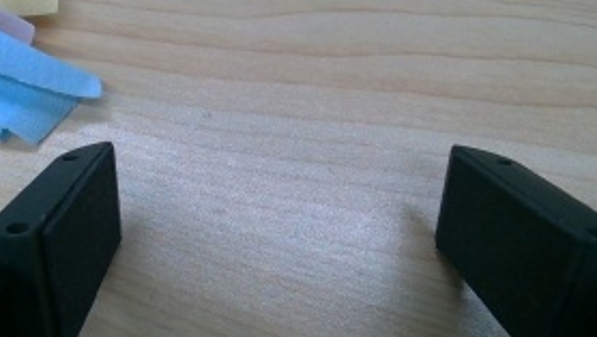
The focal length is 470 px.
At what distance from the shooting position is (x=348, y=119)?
119mm

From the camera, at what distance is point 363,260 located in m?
0.102

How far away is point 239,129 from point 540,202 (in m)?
0.066

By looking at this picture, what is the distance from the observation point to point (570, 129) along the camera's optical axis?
0.125 meters

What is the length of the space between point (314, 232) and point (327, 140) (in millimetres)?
24

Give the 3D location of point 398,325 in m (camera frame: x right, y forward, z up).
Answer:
(0.020, 0.097, -0.031)

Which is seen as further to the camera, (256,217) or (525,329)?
(256,217)

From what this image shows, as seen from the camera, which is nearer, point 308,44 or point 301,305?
point 301,305

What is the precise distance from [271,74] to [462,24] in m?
0.058

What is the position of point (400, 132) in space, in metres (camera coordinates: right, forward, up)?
(0.025, 0.119, 0.009)

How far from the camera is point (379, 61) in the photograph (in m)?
0.129

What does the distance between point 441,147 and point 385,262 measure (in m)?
0.034

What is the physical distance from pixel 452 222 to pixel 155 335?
0.061 metres

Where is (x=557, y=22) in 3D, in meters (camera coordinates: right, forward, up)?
(0.074, 0.143, 0.042)

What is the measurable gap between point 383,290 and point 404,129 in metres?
0.041

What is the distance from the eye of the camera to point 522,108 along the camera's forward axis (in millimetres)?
127

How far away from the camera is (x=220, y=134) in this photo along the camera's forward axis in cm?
11.3

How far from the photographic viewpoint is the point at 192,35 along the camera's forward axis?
0.127 m

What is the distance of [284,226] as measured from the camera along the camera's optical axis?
10.4 cm

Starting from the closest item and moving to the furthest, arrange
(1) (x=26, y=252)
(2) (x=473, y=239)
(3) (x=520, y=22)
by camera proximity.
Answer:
(1) (x=26, y=252) < (2) (x=473, y=239) < (3) (x=520, y=22)

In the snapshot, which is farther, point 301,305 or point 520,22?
point 520,22

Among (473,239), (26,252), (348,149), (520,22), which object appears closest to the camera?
(26,252)

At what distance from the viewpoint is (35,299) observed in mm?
59
